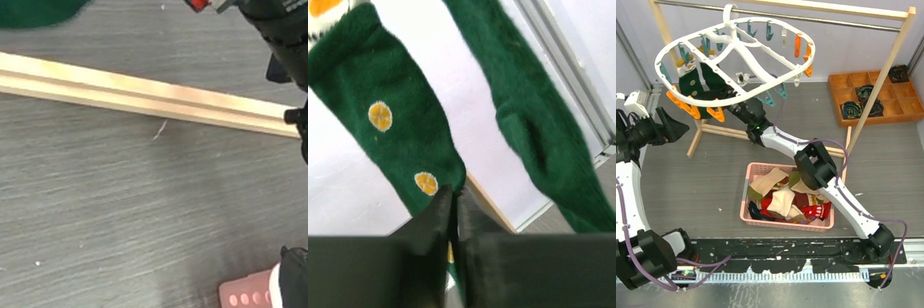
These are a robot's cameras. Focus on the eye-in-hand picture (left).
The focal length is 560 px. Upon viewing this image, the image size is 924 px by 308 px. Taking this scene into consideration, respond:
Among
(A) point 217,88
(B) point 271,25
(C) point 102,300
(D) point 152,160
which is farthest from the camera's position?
(A) point 217,88

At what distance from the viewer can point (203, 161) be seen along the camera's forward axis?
49.6 centimetres

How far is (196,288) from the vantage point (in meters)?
0.454

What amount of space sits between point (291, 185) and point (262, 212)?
0.050 m

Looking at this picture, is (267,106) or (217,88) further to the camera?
(217,88)

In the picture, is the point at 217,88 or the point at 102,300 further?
the point at 217,88

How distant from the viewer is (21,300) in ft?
1.247

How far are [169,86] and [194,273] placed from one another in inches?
6.05

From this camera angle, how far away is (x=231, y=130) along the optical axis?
52.3 cm

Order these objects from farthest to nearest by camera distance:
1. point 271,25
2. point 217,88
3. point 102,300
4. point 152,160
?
point 217,88, point 152,160, point 102,300, point 271,25

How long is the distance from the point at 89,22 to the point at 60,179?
14.4 centimetres

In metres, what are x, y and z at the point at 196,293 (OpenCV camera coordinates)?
(0.035, 0.114, 0.452)

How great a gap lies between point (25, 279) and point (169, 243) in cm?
12.4

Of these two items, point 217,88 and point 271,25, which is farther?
point 217,88

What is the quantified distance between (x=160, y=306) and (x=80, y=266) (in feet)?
0.242

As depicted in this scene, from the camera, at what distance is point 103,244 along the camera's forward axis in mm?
424

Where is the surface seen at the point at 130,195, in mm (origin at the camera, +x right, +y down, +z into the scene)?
(-19, 34, 450)

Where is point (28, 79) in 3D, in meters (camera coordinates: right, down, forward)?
(-0.089, -0.053, 0.398)

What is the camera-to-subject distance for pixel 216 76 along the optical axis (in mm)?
535

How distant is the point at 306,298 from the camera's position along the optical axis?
0.121m

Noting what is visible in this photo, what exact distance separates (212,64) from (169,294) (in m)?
0.223

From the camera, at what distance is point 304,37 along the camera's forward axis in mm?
303

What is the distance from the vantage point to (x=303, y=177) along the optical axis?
0.553 metres
